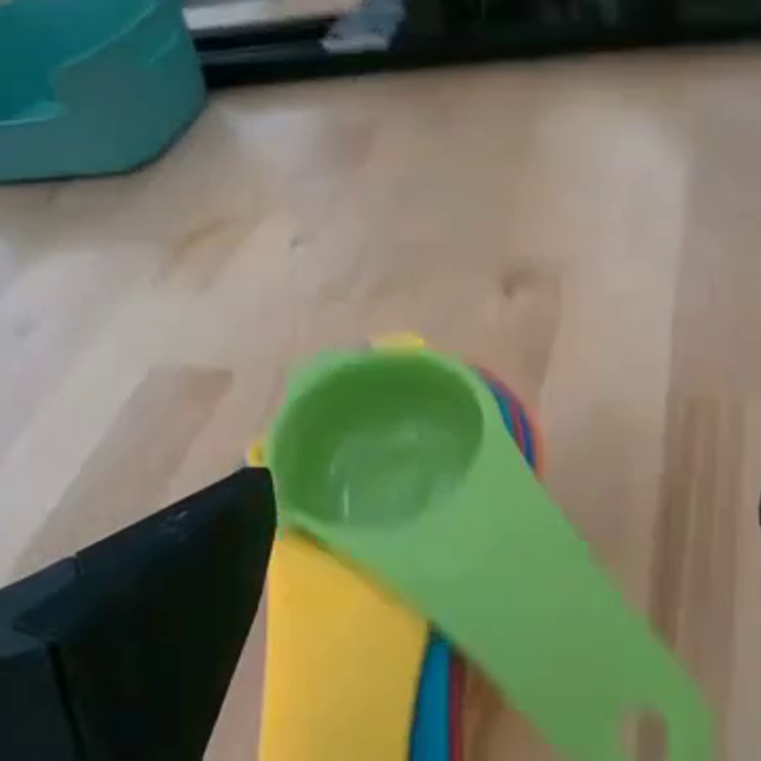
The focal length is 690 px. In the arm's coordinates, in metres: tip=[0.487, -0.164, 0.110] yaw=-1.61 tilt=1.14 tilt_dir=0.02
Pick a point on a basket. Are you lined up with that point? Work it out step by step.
Basket: pixel (94, 115)
Where the gripper would land if it went straight down: (539, 643)
Offset right in the picture ≈ -0.249 m
Offset up in the picture ≈ 0.357 m
Picture right, in the arm's axes = (cos(yaw), sin(yaw)) = (cos(-1.61), sin(-1.61)) = (-0.039, -0.999)
Picture up, in the arm's axes = (-sin(yaw), cos(yaw)) = (0.999, -0.039)
Move = offset right × picture right + offset up × picture up = -0.249 × (-0.039, -0.999) + 0.357 × (0.999, -0.039) = (0.366, 0.235) m
New position = tip + move = (0.487, -0.164) + (0.366, 0.235) = (0.853, 0.071) m
Length of the move = √(0.366² + 0.235²) = 0.435 m
Lined up (within 0.02 m)? 0.435 ≥ 0.02, so no
